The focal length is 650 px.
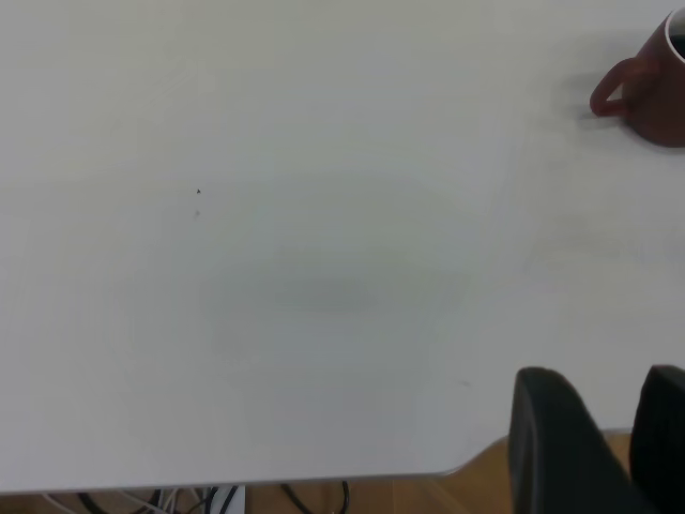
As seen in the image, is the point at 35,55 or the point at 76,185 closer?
the point at 76,185

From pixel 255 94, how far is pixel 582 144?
11.44 inches

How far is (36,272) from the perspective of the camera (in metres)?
0.52

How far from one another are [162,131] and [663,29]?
415mm

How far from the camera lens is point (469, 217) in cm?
53.5

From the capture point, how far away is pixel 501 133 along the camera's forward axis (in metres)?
0.57

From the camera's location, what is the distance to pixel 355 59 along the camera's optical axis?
2.004 ft

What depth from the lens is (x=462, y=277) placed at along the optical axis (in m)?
0.51

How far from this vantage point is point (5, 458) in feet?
1.49

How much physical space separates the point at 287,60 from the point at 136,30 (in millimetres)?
149

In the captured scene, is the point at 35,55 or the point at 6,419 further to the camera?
the point at 35,55

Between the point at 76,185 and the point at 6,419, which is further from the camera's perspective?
the point at 76,185

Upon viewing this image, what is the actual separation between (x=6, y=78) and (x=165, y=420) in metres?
0.36

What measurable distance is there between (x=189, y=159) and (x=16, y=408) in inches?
9.28

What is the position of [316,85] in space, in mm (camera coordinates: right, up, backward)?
(-30, 164, -597)

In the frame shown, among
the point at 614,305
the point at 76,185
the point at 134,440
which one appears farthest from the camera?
the point at 76,185

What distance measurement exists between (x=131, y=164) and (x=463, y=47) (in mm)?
320

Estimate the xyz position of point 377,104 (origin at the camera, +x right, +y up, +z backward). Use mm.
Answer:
(25, 144, -588)

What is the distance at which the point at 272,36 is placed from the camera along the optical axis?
0.62m

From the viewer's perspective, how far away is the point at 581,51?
2.011 feet

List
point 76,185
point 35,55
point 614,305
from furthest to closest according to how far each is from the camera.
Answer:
point 35,55 → point 76,185 → point 614,305

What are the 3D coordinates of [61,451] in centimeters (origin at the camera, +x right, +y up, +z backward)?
(-19.9, -12.9, -45.7)

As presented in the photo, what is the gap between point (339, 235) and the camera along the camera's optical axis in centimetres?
52.9
